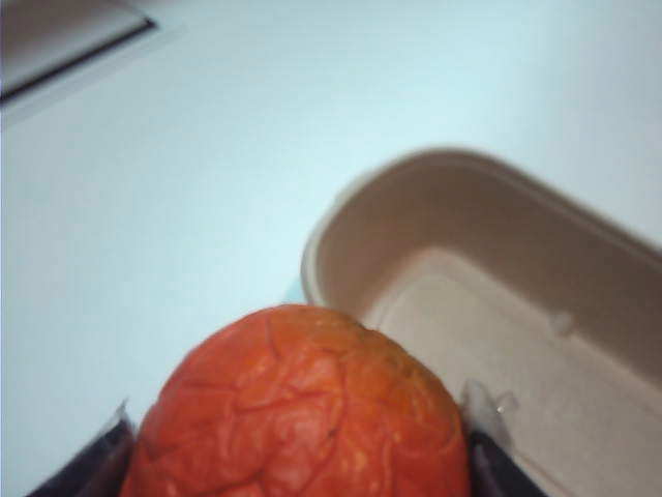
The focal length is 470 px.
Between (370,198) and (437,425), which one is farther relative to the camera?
(370,198)

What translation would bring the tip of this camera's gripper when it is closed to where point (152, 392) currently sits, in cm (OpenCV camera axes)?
(-6.3, 1.8, 8.8)

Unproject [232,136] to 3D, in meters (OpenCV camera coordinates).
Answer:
(-0.061, -0.064, 0.266)

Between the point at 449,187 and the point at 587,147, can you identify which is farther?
the point at 587,147

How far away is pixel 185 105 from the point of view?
10.98 inches

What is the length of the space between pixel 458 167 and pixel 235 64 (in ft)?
0.570

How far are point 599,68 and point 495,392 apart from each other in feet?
0.845

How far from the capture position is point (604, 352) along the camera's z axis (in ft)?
0.648

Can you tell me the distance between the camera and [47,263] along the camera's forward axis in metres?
0.212

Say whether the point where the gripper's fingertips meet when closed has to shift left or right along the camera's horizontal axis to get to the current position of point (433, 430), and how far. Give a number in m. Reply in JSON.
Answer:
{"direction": "right", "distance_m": 0.026}

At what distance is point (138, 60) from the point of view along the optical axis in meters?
0.300

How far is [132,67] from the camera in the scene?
0.969 ft

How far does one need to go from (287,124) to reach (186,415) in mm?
219

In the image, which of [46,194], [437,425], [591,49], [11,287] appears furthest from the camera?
[591,49]

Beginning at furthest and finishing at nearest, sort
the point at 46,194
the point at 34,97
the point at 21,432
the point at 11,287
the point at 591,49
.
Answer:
1. the point at 591,49
2. the point at 34,97
3. the point at 46,194
4. the point at 11,287
5. the point at 21,432

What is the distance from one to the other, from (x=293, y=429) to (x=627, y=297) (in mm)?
169

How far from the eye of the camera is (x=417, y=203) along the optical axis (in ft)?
0.700

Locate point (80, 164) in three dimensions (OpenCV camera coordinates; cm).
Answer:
(-13.6, -4.5, 24.7)

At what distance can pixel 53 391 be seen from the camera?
18.1cm

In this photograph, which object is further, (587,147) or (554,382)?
(587,147)

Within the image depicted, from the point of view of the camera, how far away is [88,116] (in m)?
0.268

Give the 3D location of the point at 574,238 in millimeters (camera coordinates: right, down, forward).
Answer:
(96, -5, 193)

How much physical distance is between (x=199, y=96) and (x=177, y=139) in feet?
0.124

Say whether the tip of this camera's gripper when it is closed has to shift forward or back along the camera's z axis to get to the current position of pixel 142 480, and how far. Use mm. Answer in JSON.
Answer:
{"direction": "back", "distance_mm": 18}

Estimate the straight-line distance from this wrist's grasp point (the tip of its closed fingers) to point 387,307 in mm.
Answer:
115

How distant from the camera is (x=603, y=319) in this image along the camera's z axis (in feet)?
0.647

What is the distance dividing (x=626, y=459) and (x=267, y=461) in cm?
16.5
